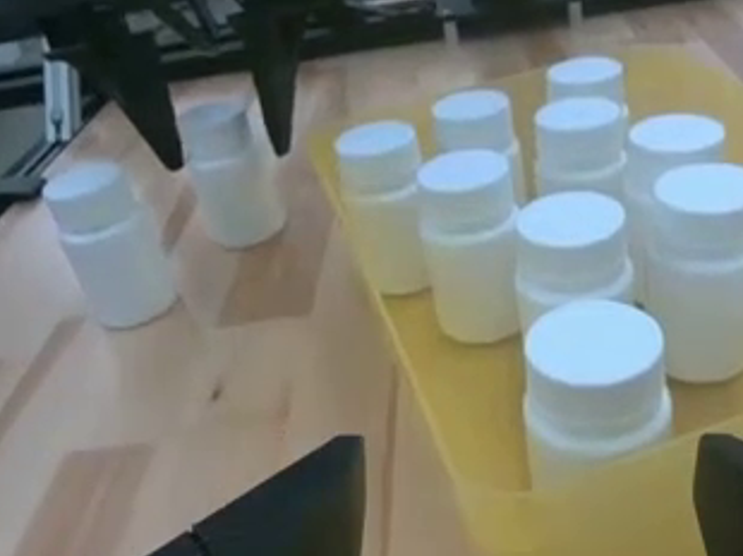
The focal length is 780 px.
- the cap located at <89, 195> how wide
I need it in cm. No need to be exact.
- ~3 cm
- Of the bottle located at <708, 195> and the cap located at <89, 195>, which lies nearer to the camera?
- The bottle
